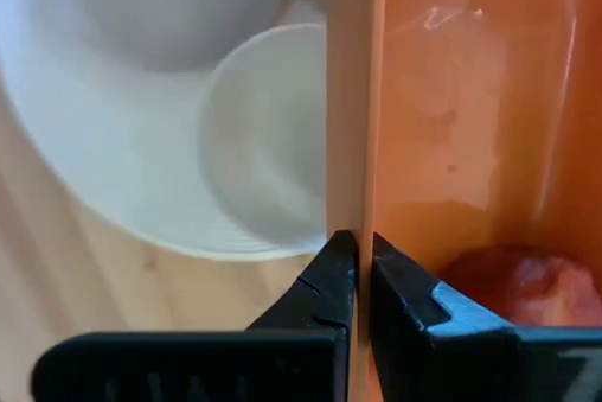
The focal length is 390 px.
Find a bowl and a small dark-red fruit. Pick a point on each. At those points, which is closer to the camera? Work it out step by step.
Bowl: at (261, 135), depth ≈ 32.5 cm
Small dark-red fruit: at (523, 289), depth ≈ 15.3 cm
Depths: 15.3 < 32.5
Answer: small dark-red fruit
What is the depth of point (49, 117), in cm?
31.0
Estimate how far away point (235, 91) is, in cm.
27.5
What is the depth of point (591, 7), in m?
0.166
